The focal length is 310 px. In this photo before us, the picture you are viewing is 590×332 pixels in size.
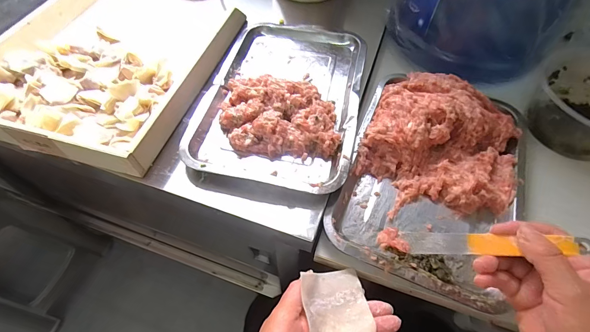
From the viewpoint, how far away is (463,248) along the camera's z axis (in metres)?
0.27

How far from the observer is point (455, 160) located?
39.1 cm

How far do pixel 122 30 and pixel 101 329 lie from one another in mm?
906

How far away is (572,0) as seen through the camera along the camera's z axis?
1.192 feet

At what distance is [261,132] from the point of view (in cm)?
36.9

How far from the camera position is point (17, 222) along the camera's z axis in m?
1.00

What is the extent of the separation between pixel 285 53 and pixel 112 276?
943 mm

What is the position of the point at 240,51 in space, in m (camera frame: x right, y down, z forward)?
(-0.085, -0.180, 0.478)

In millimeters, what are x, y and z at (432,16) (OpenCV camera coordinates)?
(198, -215, 440)

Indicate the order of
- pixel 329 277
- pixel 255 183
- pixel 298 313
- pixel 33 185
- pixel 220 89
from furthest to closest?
pixel 33 185 → pixel 220 89 → pixel 255 183 → pixel 329 277 → pixel 298 313

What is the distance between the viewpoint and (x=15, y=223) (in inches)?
39.29

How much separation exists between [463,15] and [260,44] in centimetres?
29.5

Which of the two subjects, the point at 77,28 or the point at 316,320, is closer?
the point at 316,320

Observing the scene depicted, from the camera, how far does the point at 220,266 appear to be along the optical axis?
88.1 centimetres

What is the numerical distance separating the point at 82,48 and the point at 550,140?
0.67 m

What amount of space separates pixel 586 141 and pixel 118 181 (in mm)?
1159

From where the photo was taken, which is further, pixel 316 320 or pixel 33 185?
pixel 33 185

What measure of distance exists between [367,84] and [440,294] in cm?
32.5

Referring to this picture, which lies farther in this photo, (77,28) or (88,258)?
(88,258)

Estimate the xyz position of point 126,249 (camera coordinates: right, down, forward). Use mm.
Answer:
(-571, 281, 1034)

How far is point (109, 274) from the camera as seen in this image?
39.46 inches

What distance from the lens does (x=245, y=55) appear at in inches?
18.89

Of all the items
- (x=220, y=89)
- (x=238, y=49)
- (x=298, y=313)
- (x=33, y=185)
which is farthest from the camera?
(x=33, y=185)
